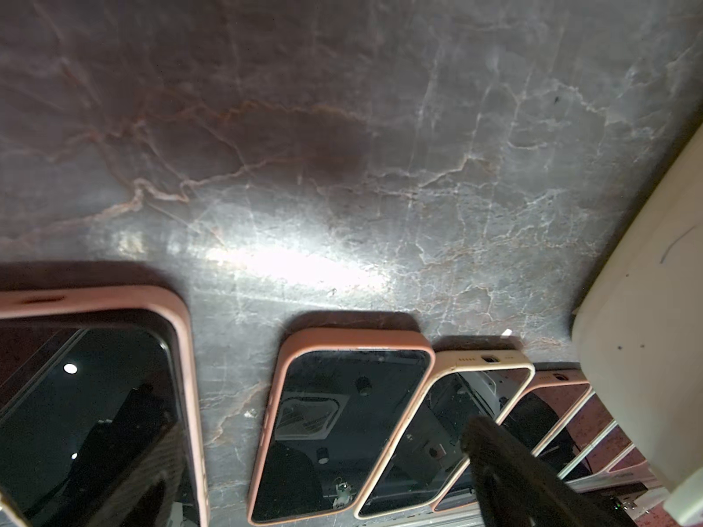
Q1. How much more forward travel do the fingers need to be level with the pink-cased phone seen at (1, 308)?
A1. 0.8cm

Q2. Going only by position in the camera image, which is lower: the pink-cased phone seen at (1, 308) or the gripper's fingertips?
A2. the gripper's fingertips

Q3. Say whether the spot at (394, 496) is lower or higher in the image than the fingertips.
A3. lower

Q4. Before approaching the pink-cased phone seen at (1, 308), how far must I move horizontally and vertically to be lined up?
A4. left: 9.3cm, up: 3.9cm

